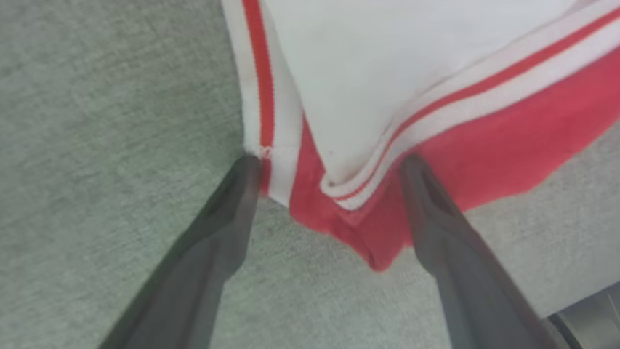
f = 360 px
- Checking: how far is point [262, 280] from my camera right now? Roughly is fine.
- 12cm
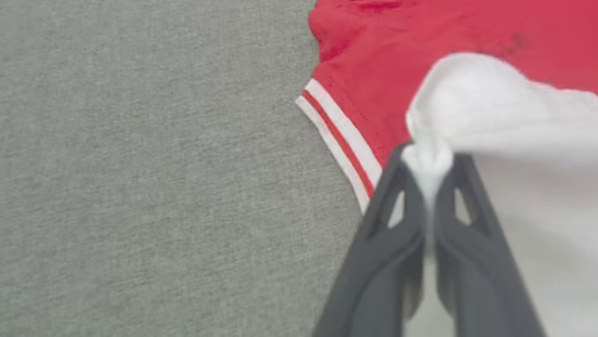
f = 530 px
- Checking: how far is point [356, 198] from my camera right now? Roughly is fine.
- 22cm
